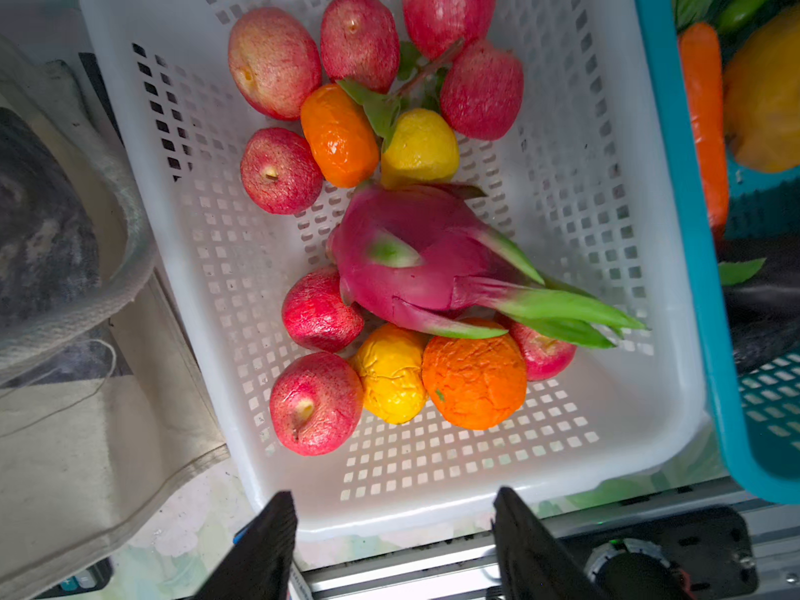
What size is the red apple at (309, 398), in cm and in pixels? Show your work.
Physical size ≈ 5.6 cm
Edges: (283, 372), (348, 436)
Apparent size = √((348 - 283)² + (436 - 372)²) = 91 px
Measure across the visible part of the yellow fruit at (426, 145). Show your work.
Physical size ≈ 4.7 cm
Edges: (385, 151), (456, 141)
Apparent size = √((456 - 385)² + (151 - 141)²) = 72 px
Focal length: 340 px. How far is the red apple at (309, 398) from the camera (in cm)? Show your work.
Depth = focal length · physical size / apparent size = 340 · 5.6 / 91 = 20.9 cm
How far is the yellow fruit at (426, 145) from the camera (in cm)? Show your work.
Depth = focal length · physical size / apparent size = 340 · 4.7 / 72 = 22.2 cm
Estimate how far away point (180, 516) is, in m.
0.339
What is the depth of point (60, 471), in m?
0.189
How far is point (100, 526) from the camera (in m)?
0.198
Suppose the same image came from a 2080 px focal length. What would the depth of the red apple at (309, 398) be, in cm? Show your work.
Depth = focal length · physical size / apparent size = 2080 · 5.6 / 91 = 128.0 cm
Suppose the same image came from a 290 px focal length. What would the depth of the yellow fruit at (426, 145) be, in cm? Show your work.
Depth = focal length · physical size / apparent size = 290 · 4.7 / 72 = 18.9 cm
